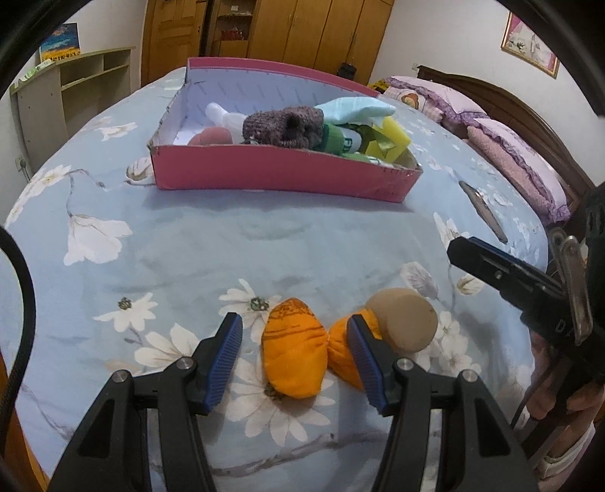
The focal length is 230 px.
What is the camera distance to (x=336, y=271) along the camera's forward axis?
17.1 cm

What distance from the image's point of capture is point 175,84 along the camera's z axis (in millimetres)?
488

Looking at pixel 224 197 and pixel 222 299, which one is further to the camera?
pixel 224 197

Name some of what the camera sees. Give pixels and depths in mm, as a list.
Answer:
- tan soft ball (405, 321): 118 mm
- pink box (264, 173): 189 mm

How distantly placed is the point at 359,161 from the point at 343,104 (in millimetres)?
91

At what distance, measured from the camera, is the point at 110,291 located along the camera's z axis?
0.115 metres

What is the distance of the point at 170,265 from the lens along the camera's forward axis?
14.0 centimetres

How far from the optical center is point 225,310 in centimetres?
13.2

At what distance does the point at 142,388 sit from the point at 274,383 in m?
0.059

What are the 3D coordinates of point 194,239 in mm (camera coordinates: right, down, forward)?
(-71, -14, 157)

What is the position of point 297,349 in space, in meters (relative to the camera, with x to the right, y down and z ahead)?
(0.002, 0.042, 0.103)

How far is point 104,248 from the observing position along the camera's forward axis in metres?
0.128

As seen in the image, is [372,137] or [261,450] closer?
[261,450]

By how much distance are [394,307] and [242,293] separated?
0.092 m

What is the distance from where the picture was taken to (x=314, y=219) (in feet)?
0.643

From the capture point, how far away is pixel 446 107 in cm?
89.8

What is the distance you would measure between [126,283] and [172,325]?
45 millimetres

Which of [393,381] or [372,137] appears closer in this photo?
[393,381]
